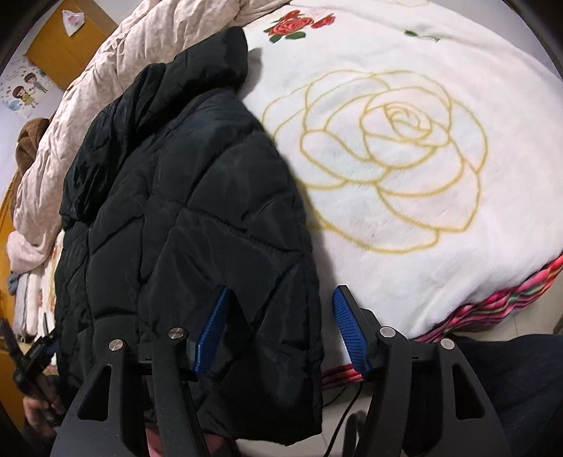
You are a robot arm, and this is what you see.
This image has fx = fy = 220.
A string stretched from point (286, 311) to point (229, 113) would measure 15 cm.
Point (208, 342) and point (100, 238) sit about 22 cm from each other.
The distance of point (188, 308) from point (149, 271) is about 6 cm.
Point (208, 342) has a depth from the camera of 8 cm.
In this photo, of point (451, 150) and point (229, 113), the more distant one is point (229, 113).
Taking point (286, 311) as the reference, point (149, 271) is farther away by 5 cm.
